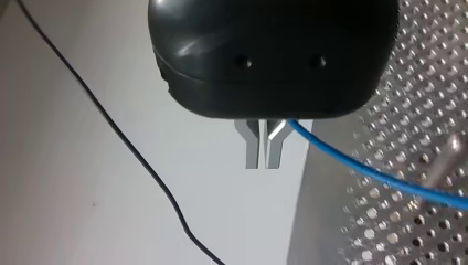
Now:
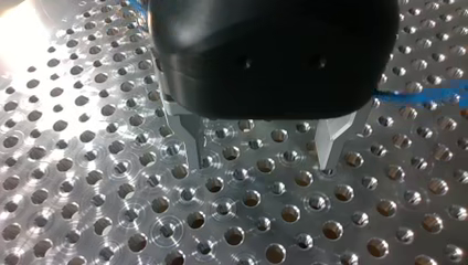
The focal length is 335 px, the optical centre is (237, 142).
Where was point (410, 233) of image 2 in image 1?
out of view
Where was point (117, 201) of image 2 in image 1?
out of view
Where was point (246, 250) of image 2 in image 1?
out of view
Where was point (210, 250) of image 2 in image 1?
out of view
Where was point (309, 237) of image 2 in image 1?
out of view
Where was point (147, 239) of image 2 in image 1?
out of view
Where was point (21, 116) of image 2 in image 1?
out of view
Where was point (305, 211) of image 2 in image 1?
out of view
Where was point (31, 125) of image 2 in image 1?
out of view
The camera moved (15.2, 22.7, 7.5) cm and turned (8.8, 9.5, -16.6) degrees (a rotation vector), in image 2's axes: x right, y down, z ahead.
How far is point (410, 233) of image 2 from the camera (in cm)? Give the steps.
In image 1: out of view, so can't triangulate
Depth ≈ 15.2 cm
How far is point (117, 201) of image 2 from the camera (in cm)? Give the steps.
In image 1: out of view, so can't triangulate
Depth ≈ 16.9 cm
